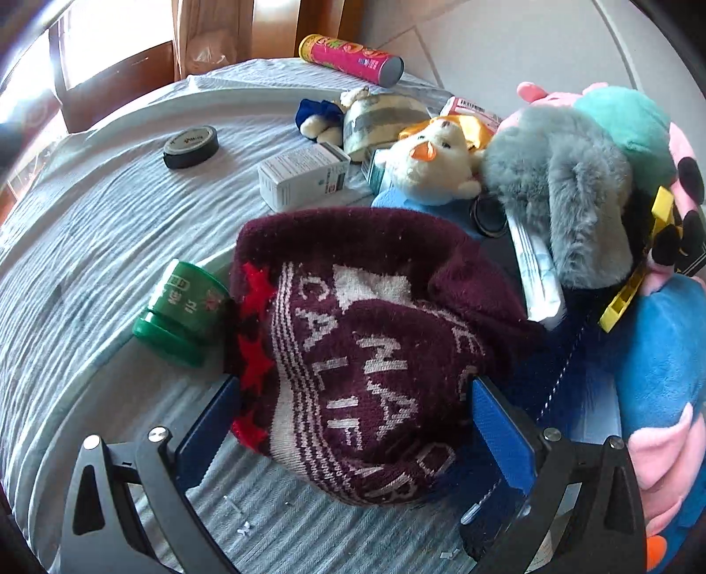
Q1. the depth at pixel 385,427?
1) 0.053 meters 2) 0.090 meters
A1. 2)

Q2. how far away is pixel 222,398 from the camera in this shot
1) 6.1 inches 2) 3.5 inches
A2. 2)

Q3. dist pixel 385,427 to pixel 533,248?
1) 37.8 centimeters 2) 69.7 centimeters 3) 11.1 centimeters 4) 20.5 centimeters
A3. 3)

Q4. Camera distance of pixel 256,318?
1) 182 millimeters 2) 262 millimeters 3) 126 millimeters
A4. 3)

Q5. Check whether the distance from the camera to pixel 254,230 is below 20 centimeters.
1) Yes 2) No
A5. 1)

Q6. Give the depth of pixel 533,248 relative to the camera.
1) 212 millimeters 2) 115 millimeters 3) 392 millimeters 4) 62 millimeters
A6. 2)

